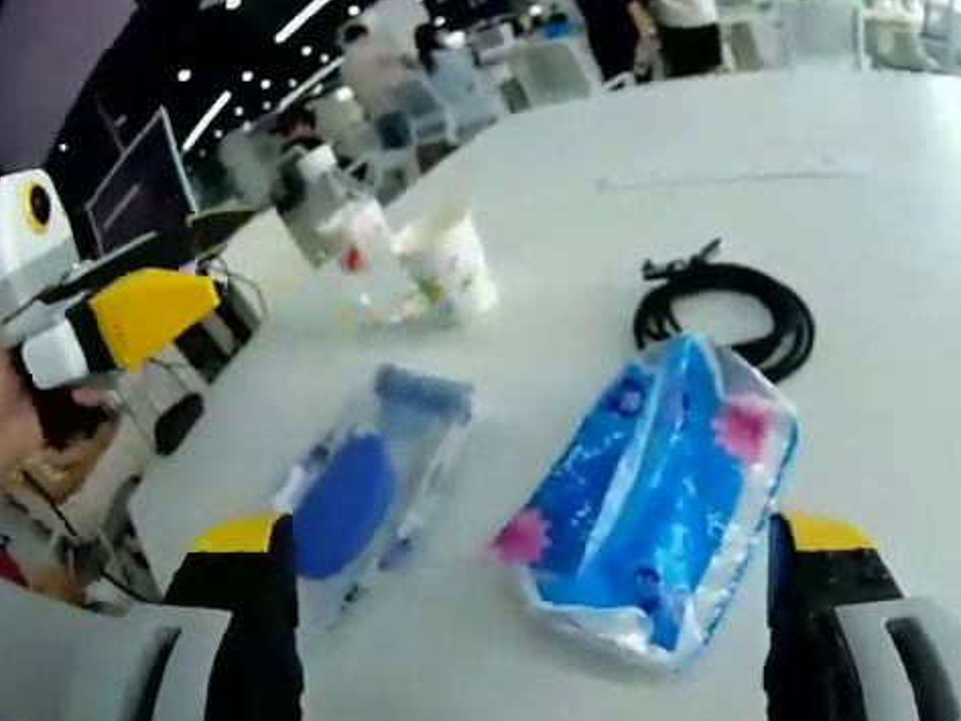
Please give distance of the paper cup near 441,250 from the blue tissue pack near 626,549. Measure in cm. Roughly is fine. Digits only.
23
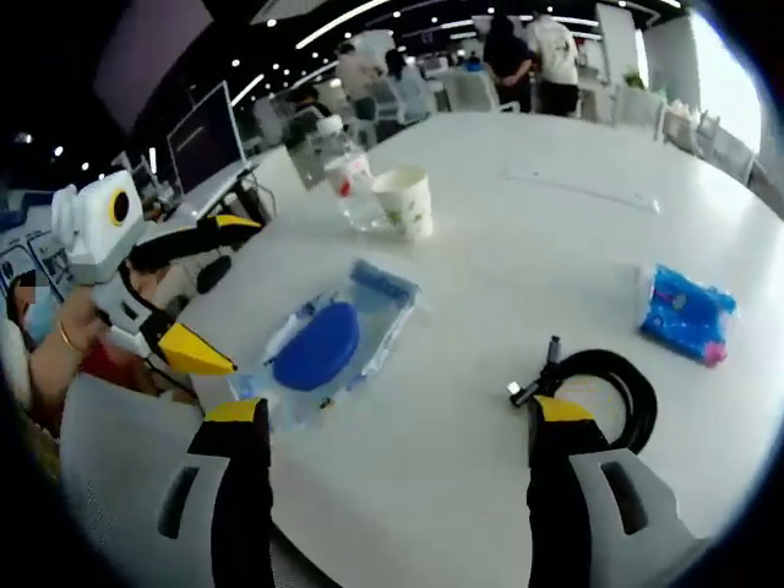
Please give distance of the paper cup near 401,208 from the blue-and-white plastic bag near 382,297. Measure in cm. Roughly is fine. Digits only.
11
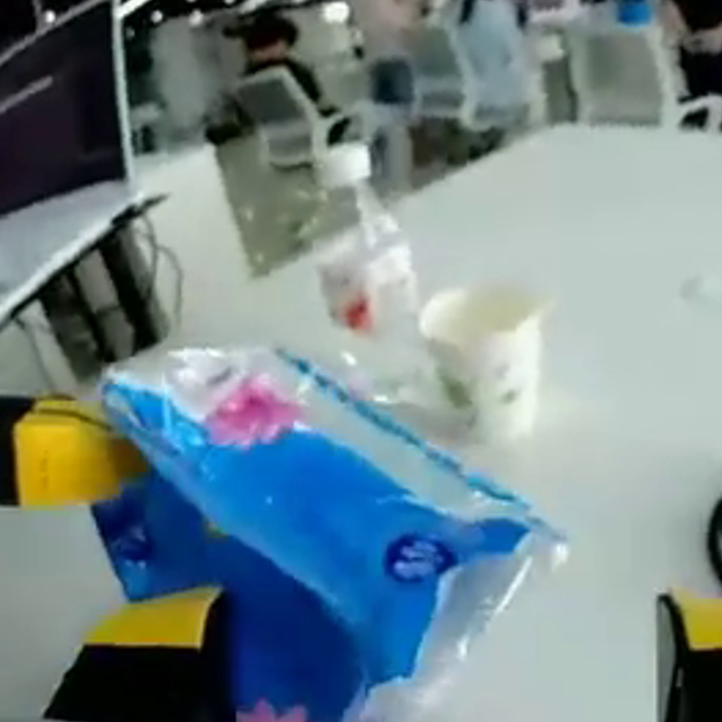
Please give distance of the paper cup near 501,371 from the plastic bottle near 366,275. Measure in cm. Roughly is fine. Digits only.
10
